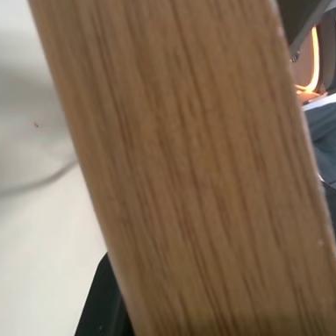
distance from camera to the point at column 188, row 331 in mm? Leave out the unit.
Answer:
59
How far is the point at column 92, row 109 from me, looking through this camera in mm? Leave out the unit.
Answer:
58
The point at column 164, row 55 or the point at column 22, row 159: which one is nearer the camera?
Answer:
point at column 164, row 55
